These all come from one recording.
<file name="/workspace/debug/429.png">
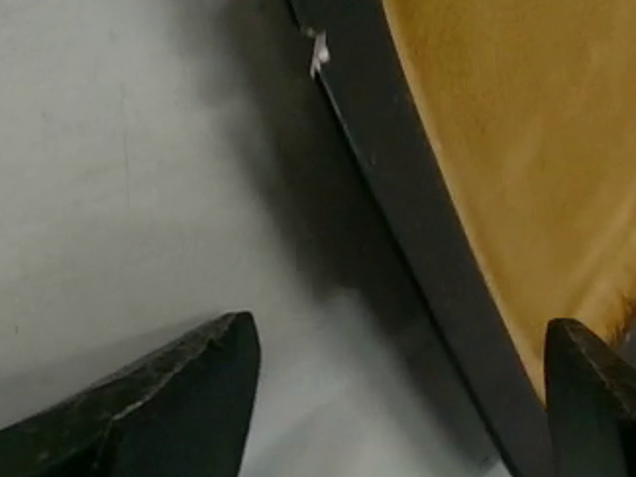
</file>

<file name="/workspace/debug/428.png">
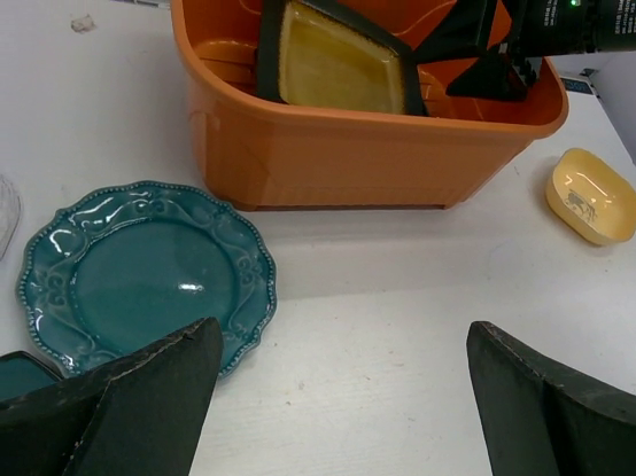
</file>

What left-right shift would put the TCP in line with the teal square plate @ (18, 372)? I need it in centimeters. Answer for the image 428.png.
Left 24.3 centimetres.
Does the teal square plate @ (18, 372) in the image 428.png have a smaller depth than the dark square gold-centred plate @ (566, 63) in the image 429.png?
No.
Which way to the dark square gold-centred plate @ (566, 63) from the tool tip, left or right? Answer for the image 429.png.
Right.
